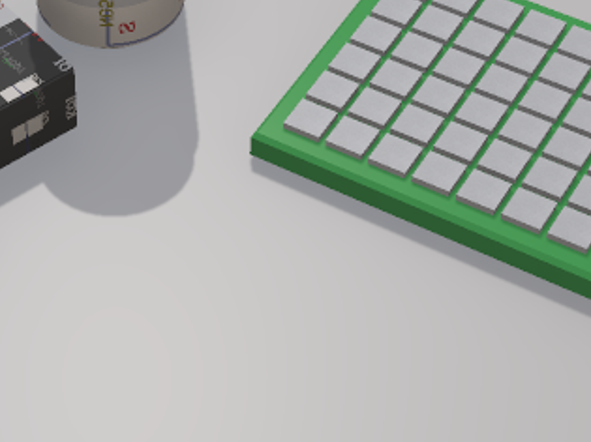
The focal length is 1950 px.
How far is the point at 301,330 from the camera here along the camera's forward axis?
0.739m

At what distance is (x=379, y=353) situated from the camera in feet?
2.407

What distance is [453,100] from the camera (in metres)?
0.800

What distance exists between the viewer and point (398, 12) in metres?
0.833

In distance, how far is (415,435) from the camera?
2.328ft

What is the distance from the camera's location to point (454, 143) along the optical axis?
0.784 metres

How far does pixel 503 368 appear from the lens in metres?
0.732
